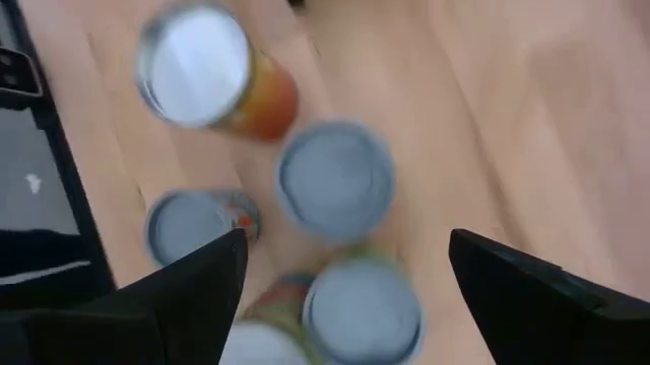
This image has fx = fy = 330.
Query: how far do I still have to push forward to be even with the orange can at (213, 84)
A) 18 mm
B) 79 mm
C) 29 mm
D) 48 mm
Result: B) 79 mm
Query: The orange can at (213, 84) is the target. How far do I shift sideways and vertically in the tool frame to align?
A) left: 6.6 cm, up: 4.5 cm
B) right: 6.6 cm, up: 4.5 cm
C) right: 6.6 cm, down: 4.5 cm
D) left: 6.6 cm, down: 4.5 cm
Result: A) left: 6.6 cm, up: 4.5 cm
